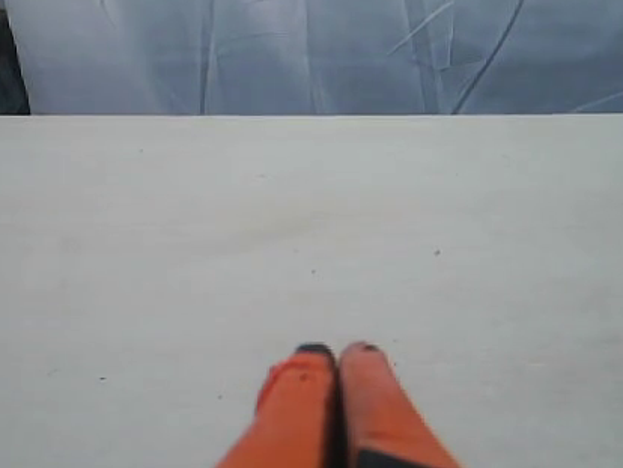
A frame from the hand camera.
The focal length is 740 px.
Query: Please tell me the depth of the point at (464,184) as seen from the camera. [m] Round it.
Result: I'd estimate 0.58 m.
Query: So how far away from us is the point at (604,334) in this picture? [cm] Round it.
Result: The depth is 42 cm.
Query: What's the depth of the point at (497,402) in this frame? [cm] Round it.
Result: About 38 cm from the camera.
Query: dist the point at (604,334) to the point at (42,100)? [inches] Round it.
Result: Roughly 26 in in a straight line.
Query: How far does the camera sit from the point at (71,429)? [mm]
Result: 373 mm.
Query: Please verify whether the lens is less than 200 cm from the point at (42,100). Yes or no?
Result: Yes.
